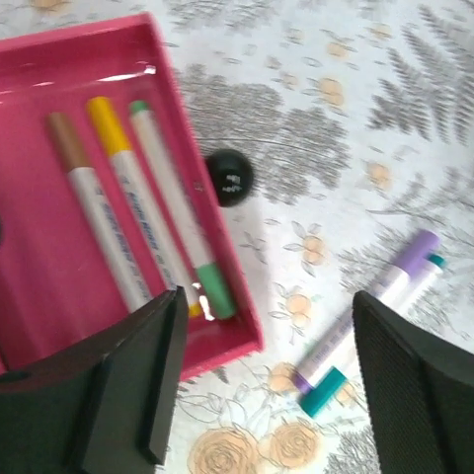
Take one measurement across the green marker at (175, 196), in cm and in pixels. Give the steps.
True span ~ 12.3 cm
Edges: (134, 101), (227, 317)
Span in pixels = sqrt((227 - 134)**2 + (317 - 101)**2) = 235 px
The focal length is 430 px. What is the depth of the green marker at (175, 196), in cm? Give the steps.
Depth = focal length * true span / span in pixels = 430 * 12.3 / 235 = 22.5 cm
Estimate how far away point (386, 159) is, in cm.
26.3
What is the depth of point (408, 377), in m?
0.087
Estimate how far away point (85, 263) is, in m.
0.220
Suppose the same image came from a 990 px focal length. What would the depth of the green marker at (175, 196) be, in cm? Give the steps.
Depth = focal length * true span / span in pixels = 990 * 12.3 / 235 = 51.8 cm
